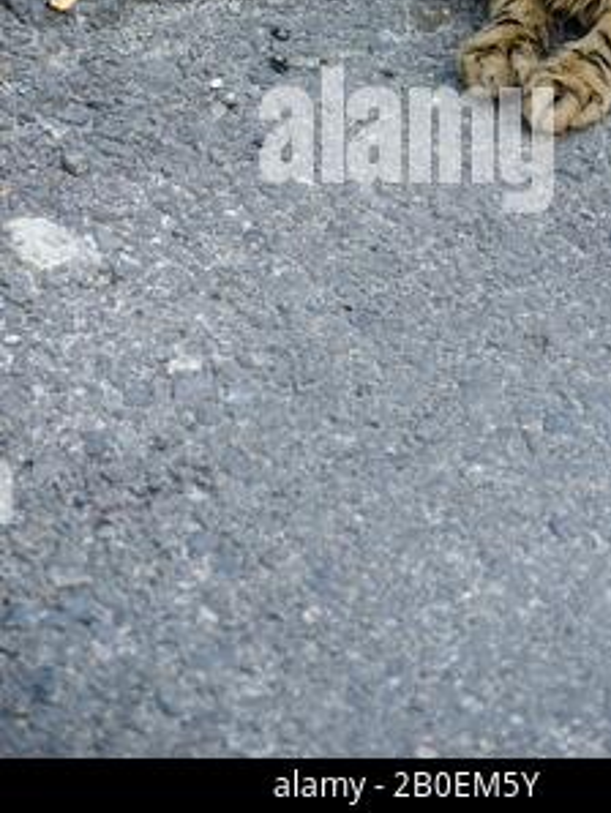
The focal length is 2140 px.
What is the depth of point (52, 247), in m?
3.719
